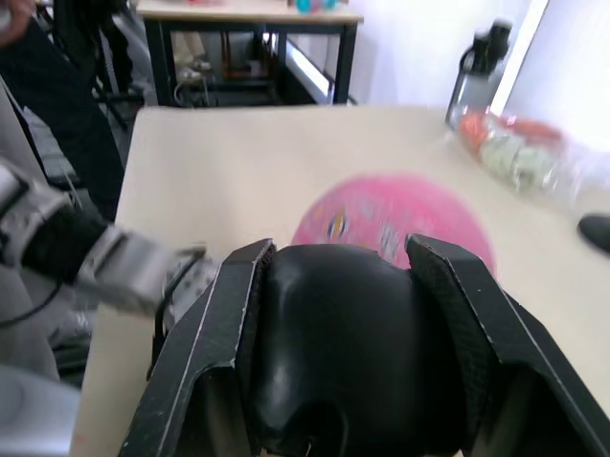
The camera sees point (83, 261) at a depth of 287 millimetres.
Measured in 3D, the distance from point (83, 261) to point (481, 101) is 750 millimetres.
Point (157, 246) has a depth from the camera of 316 millimetres.
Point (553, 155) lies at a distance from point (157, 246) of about 617 millimetres.
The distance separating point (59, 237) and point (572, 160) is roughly 685 millimetres.
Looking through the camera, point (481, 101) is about 740 millimetres away.
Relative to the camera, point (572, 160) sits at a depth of 575 millimetres.
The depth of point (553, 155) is 599 millimetres.
